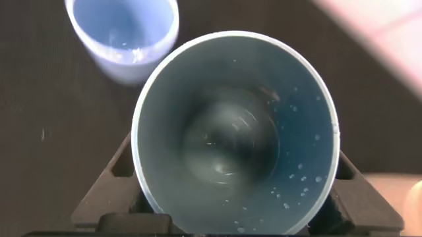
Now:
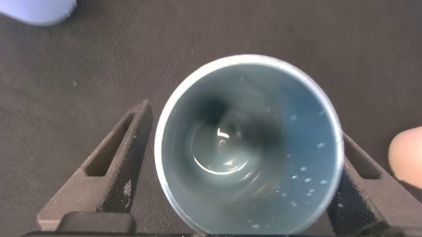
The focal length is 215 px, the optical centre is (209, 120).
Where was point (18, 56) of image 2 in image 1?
[112, 100]
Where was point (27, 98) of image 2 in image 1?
[114, 128]
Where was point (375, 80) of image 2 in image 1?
hidden
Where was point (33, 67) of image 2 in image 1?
[120, 108]
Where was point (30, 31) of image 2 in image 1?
[122, 84]
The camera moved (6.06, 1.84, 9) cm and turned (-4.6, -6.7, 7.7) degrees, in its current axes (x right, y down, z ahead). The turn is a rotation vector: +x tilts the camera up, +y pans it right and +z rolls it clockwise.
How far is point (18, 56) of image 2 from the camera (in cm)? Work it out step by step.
Match in image 1: (112, 100)
Lens distortion: small
Corrected for the turn = (112, 100) rotated by (4.6, 6.7, -7.7) degrees = (137, 95)
Parallax in x = 137 - 18 = 119 px
Pixels from centre = 137 - 209 = -72 px
Depth = (focal length × move right - pixels from centre × move ahead) / parallax = (215 × 6.06 - (-72) × 9) / 119 = (1302.9 - (-648)) / 119 = 1950.9 / 119 = 16.4 cm
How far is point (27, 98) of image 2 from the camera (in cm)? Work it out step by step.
Match in image 1: (114, 128)
Lens distortion: small
Corrected for the turn = (114, 128) rotated by (4.6, 6.7, -7.7) degrees = (143, 121)
Parallax in x = 143 - 27 = 116 px
Pixels from centre = 143 - 209 = -66 px
Depth = (focal length × move right - pixels from centre × move ahead) / parallax = (215 × 6.06 - (-66) × 9) / 116 = (1302.9 - (-594)) / 116 = 1896.9 / 116 = 16.4 cm
